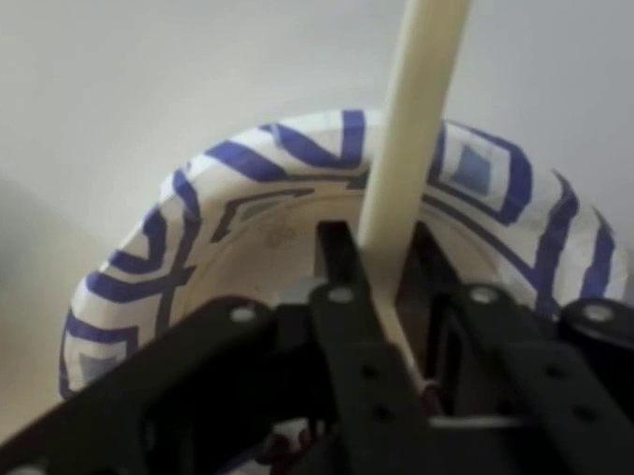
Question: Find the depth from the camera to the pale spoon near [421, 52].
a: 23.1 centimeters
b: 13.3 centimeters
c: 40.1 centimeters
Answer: b

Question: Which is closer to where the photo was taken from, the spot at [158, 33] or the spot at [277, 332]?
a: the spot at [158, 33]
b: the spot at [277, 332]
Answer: b

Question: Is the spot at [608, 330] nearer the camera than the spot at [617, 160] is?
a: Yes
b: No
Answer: a

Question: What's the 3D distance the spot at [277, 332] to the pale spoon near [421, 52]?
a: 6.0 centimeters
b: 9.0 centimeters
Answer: a

